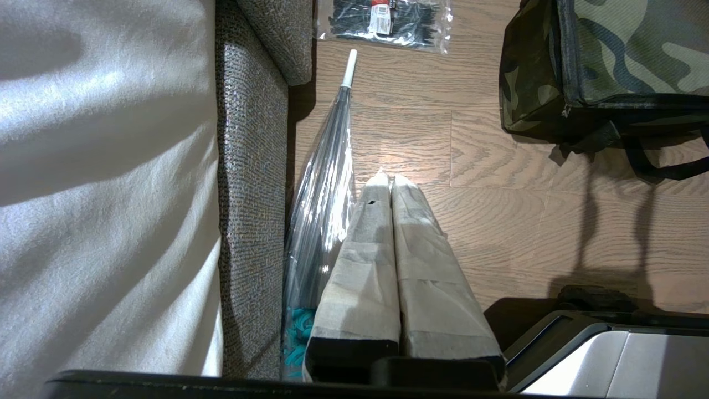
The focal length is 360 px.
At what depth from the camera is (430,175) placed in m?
0.611

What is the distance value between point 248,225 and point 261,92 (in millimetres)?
132

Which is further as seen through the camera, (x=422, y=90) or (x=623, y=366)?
(x=422, y=90)

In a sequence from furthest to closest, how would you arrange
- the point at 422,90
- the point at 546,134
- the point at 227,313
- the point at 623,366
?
the point at 422,90 → the point at 546,134 → the point at 623,366 → the point at 227,313

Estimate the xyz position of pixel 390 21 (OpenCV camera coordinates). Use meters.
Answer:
(0.062, -0.314, 0.618)

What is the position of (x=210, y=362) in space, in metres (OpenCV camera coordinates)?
(-0.104, 0.114, 0.260)

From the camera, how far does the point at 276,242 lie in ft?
1.444

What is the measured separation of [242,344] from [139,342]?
15.8 cm

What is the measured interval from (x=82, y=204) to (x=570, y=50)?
20.07 inches

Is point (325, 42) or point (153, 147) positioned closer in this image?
point (153, 147)

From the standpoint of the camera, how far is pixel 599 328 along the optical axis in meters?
0.353

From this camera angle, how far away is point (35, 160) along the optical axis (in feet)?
0.425

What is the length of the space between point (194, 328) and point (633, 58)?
1.823 feet

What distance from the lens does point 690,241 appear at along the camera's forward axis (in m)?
0.594

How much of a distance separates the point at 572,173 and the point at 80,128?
2.173 feet

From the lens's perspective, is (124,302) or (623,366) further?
(623,366)

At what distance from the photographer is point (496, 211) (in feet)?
1.982

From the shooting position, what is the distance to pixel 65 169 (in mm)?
143

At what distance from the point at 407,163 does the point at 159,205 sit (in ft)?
1.516

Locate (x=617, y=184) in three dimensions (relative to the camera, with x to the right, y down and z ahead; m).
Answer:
(0.442, -0.034, 0.601)

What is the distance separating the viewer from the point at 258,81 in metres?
0.348

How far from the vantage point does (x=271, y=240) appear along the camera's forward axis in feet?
1.379

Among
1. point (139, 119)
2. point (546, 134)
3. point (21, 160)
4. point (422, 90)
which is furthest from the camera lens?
point (422, 90)
